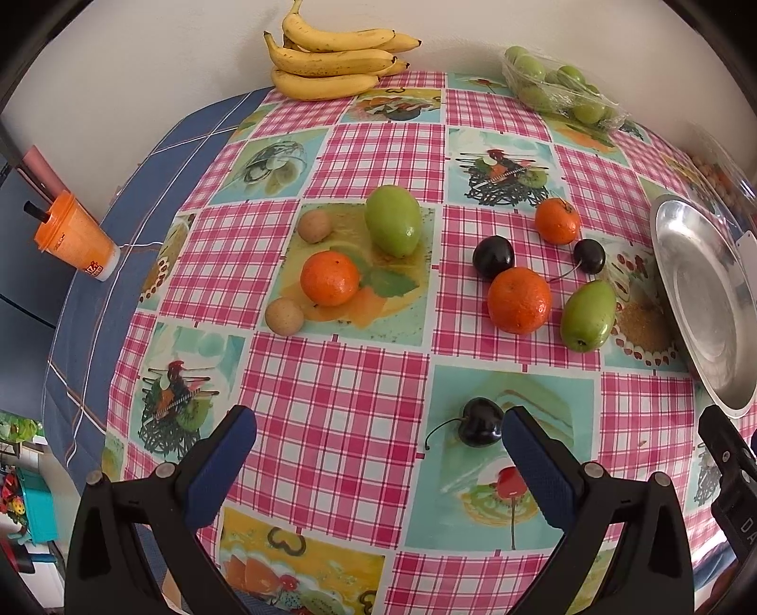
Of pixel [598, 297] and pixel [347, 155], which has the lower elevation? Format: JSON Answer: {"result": "pixel [347, 155]"}
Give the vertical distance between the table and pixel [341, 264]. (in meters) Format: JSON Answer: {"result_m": 0.026}
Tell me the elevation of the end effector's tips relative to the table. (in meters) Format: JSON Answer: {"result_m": 0.040}
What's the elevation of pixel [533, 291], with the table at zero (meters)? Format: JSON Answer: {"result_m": 0.034}
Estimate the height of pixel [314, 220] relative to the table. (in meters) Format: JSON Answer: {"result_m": 0.020}
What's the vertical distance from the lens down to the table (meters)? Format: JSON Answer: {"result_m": 0.174}
